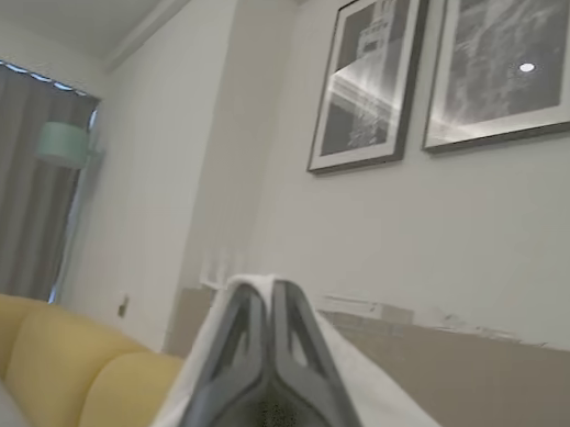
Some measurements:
Less than 0.8 m from the camera: is that where the surface at column 289, row 149 is?
Answer:
Nope.
What is the distance between the camera and the surface at column 24, row 152, in m? No need to be exact. Leave out the unit.
Answer:
3.4
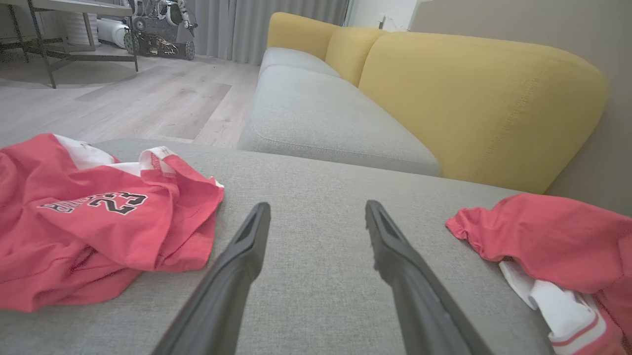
Less than 1 m from the camera: is that where the surface at column 535, row 167 is?
Answer:
Yep.
What is the distance between the camera and the surface at column 375, row 223, in m? No need to be exact. Leave out the unit.
Answer:
0.1
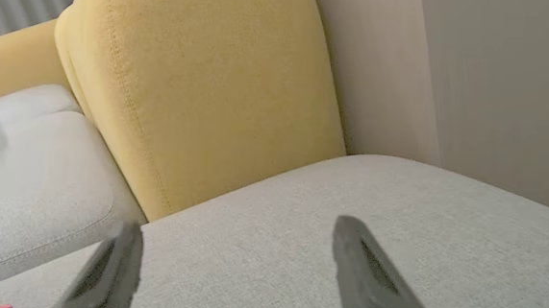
Less than 0.3 m from the camera: is that where the surface at column 246, row 126 is?
Answer:
Nope.
What is the distance between the camera and the surface at column 537, row 33, in m? No need to be exact. Leave out the unit.
Answer:
0.6
